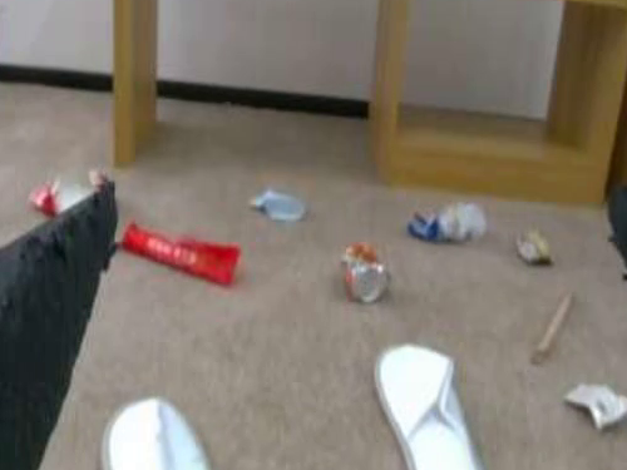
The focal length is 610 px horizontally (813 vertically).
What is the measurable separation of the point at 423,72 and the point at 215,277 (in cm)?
124.1

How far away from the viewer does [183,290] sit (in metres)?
1.01

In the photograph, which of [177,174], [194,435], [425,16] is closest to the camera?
[194,435]

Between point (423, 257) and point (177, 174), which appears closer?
point (423, 257)

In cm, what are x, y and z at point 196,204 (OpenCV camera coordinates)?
(-25.4, -5.0, 131.4)

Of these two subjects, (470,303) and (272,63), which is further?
(272,63)

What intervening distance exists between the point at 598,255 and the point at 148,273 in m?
0.94

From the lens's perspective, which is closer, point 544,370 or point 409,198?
point 544,370

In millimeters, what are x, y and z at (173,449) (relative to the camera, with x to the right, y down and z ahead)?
(-152, 174, 663)

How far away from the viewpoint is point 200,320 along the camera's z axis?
0.94 meters

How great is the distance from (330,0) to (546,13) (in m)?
0.73

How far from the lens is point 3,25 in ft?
6.37

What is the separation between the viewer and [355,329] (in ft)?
3.18

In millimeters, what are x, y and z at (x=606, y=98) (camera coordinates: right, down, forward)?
(741, -260, 1516)

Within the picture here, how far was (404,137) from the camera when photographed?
154.3cm

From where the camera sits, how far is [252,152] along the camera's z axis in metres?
1.65

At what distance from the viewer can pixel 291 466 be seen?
71.1 cm

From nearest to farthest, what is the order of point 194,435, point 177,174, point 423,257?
point 194,435 < point 423,257 < point 177,174

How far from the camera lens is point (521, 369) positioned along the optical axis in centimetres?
92.5

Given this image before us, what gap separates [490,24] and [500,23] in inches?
1.33

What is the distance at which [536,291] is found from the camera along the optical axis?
1.14 meters

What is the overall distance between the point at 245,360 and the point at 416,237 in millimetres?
534

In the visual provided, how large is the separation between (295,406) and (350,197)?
0.69m
